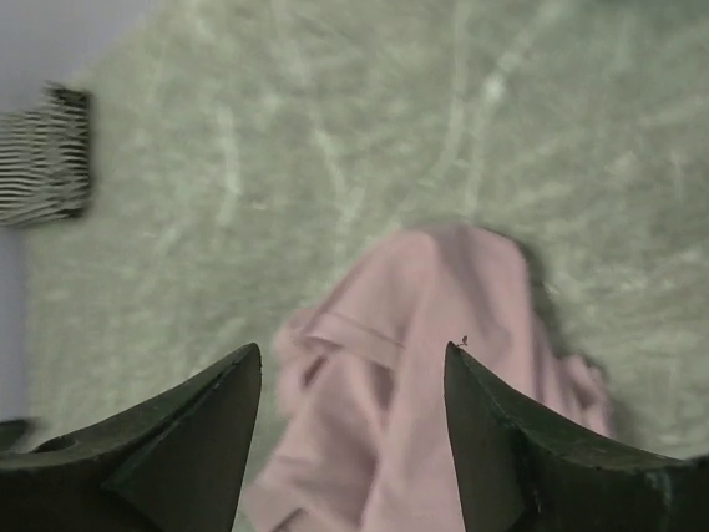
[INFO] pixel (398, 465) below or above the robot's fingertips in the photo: Below.
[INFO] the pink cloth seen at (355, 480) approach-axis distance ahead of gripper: 0.029 m.
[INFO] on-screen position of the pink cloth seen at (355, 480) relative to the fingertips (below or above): Below.
